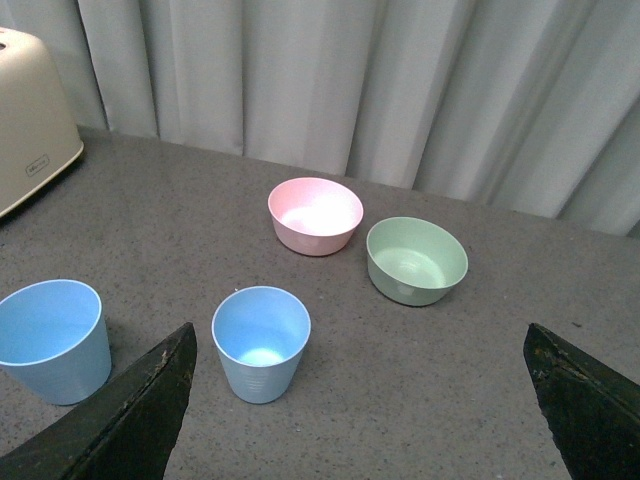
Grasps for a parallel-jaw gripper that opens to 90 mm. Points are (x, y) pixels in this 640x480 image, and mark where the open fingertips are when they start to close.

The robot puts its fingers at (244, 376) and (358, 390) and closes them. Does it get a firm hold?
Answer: No

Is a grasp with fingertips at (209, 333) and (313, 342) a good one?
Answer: Yes

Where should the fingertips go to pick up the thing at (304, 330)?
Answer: [[204, 340], [315, 343]]

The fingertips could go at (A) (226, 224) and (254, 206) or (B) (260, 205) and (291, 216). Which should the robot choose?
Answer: B

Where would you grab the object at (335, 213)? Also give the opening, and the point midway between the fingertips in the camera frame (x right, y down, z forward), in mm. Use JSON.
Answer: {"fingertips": [[259, 200], [295, 220]], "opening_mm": 62, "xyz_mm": [-57, -45, 520]}

